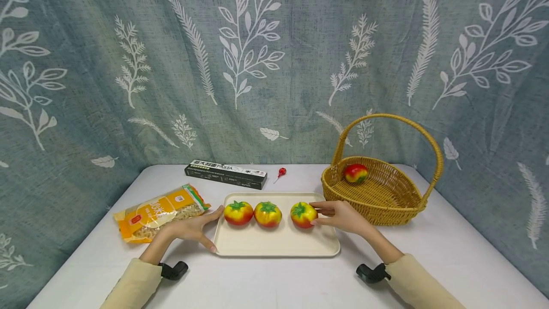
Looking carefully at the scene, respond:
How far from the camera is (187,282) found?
1.447 ft

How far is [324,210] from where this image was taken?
0.55 m

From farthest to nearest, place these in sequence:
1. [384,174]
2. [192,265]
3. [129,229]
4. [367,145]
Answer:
[367,145]
[384,174]
[129,229]
[192,265]

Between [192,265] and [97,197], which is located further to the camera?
[97,197]

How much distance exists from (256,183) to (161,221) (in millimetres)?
287

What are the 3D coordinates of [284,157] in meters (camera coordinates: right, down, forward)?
(0.062, 0.014, 0.785)

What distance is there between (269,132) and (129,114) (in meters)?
0.44

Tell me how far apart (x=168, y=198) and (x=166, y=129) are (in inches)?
10.42

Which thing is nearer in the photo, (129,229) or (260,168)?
(129,229)

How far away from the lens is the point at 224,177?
70.8 cm

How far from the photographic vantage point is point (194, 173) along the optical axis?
73.1 cm

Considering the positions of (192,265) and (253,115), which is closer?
(192,265)

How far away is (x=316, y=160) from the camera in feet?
2.68

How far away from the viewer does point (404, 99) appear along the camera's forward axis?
631 millimetres

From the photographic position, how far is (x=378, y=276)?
40.8 centimetres

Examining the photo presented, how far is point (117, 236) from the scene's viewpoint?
0.54 metres

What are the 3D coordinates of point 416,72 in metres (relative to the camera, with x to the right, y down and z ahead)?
(0.417, -0.256, 0.597)

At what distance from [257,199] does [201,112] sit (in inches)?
13.67

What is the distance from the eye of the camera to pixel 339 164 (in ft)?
2.24

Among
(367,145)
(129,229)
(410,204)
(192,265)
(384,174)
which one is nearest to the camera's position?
(192,265)

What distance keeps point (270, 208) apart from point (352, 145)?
409mm

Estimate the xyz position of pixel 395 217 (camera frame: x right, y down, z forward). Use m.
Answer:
(0.323, 0.179, 0.537)

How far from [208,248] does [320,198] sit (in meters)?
0.35
